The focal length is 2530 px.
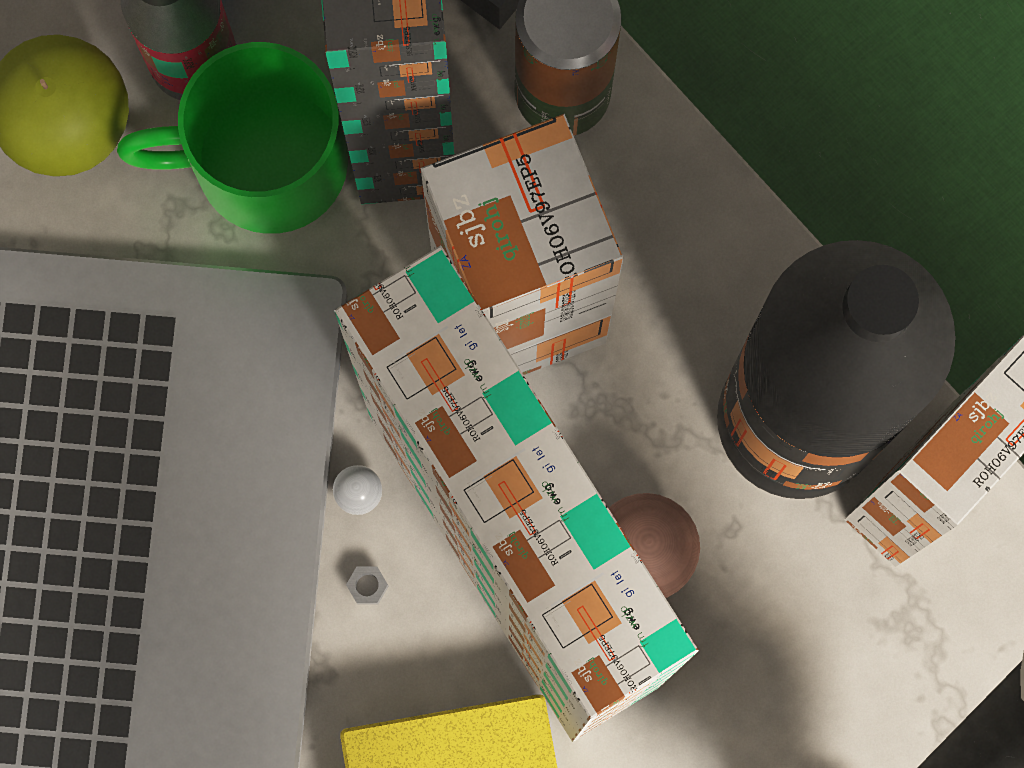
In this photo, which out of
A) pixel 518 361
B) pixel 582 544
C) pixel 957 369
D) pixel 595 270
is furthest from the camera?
pixel 957 369

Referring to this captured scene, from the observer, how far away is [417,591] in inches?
53.07

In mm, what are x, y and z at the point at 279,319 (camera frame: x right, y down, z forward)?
(-125, -35, 1361)

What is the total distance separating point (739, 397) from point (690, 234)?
16.4 cm

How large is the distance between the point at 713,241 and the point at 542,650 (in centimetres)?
36.3

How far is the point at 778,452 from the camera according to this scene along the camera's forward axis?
1239 mm

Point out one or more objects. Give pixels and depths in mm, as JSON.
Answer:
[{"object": "mug", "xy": [255, 138], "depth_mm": 1387}, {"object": "box", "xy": [528, 241], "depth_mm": 1166}]

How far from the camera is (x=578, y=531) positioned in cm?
106.3

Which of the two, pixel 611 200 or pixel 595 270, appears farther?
pixel 611 200

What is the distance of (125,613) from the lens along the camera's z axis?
1.333 m

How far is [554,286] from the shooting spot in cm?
116.8

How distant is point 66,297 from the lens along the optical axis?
4.472ft

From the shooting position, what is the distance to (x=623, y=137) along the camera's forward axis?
1392 mm

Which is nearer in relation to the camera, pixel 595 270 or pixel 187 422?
pixel 595 270

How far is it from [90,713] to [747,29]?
948 millimetres

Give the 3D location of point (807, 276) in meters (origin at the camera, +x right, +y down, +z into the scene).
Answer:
(0.131, -0.048, 1.120)

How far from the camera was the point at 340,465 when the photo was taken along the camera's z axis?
4.461 feet

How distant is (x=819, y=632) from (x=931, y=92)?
2.626 ft
